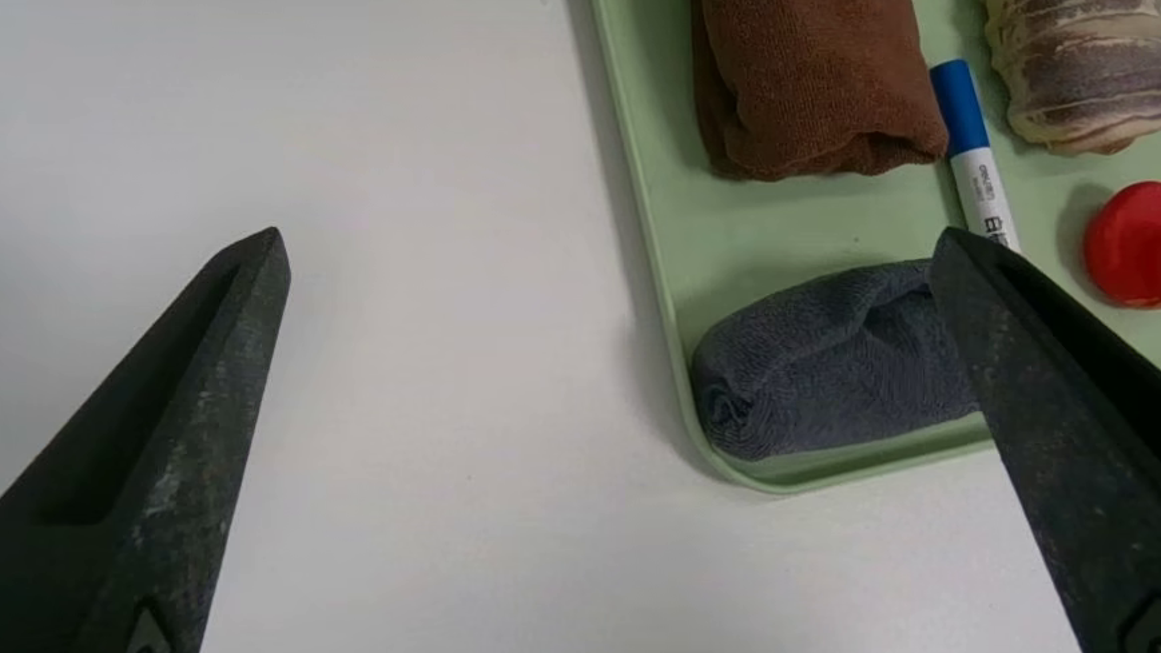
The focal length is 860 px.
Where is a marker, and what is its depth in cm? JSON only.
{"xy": [982, 194], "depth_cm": 33.6}
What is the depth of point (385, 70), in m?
0.32
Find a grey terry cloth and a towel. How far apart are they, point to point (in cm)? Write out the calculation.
Grey terry cloth: pixel (827, 367), depth ~ 26.9 cm
Towel: pixel (815, 104), depth ~ 28.6 cm
Difference across the image ~ 8.6 cm
Depth difference = 28.6 - 26.9 = 1.7 cm
Straight-line distance = sqrt(difference across the image**2 + depth difference**2) = sqrt(8.6**2 + 1.7**2) = 8.8 cm
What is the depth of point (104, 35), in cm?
30.1
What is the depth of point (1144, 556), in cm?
7.7
